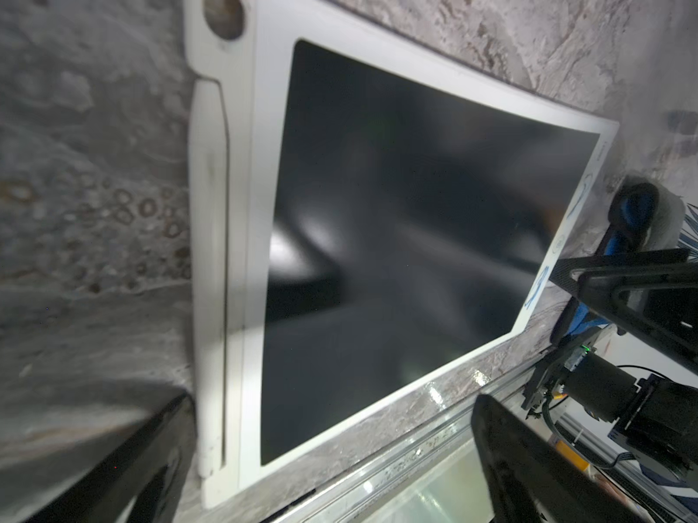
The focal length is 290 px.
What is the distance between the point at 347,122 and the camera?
0.270 ft

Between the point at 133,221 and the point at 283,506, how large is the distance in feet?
0.53

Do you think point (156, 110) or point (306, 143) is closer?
point (156, 110)

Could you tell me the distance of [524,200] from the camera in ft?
0.53

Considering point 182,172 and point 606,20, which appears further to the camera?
point 606,20

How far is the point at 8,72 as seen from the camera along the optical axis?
0.148ft

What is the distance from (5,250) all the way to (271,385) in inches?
3.20

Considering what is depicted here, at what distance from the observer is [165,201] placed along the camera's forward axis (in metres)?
0.07

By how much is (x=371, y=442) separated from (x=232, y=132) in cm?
18.1

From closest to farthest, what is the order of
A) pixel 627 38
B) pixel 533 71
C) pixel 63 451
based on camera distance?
pixel 63 451 < pixel 533 71 < pixel 627 38

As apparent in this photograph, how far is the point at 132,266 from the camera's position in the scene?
0.223 feet

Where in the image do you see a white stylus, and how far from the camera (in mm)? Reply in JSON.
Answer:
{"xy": [210, 271], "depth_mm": 78}

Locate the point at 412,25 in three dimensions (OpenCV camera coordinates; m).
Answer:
(0.018, -0.062, 0.081)

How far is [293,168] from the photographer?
79mm

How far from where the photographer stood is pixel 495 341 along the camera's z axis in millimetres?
229

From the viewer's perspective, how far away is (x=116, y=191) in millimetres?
60

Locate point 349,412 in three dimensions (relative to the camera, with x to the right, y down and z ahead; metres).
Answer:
(0.000, 0.071, 0.152)

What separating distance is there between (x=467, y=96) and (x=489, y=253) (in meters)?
0.08
